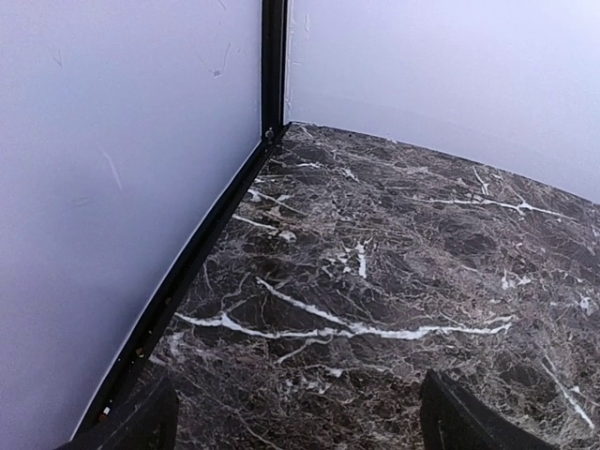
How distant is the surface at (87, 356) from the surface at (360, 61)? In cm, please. 48.2 centimetres
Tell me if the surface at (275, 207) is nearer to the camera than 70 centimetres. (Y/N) Y
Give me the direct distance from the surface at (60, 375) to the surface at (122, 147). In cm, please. 17.4 centimetres
